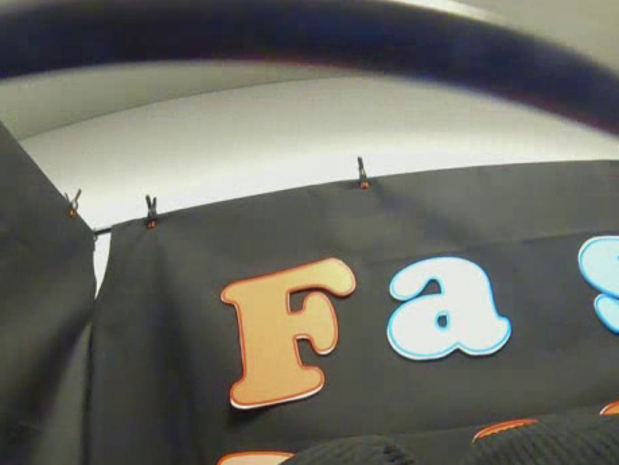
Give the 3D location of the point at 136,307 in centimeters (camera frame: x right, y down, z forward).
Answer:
(-37.2, 17.6, 86.0)

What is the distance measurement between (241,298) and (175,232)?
287mm

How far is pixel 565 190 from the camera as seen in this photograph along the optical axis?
875 millimetres

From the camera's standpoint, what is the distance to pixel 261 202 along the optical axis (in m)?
1.03

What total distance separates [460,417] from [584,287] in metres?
0.37

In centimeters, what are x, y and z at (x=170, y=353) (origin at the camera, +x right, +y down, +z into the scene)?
(-27.9, 27.1, 79.7)

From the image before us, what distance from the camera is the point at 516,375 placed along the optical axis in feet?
2.02

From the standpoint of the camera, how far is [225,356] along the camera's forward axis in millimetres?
754

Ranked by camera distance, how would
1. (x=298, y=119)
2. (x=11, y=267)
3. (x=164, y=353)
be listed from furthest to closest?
(x=298, y=119) → (x=164, y=353) → (x=11, y=267)

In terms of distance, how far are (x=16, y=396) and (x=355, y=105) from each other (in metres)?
1.43

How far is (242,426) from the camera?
66.3 centimetres

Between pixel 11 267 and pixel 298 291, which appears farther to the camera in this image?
pixel 298 291

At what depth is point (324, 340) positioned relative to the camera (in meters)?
0.74

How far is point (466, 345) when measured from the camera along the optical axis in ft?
2.22

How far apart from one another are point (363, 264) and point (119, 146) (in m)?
1.16

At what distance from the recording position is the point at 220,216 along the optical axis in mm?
1024

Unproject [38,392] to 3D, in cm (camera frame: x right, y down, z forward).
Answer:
(-47.3, 29.9, 59.2)

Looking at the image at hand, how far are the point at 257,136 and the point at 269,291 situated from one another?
768 mm

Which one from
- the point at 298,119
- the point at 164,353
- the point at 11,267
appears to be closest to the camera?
the point at 11,267

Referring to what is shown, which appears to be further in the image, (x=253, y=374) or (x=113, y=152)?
(x=113, y=152)

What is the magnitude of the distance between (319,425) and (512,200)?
0.66 metres

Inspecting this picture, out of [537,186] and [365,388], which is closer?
[365,388]

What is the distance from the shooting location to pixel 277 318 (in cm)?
79.6
